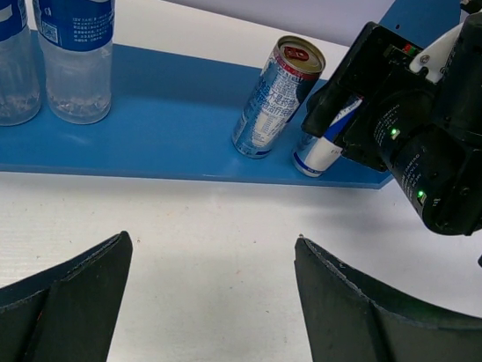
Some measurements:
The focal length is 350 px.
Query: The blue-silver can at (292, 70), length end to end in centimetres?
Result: Probably 13.8 cm.
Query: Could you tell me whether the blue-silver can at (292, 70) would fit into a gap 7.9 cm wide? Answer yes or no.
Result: yes
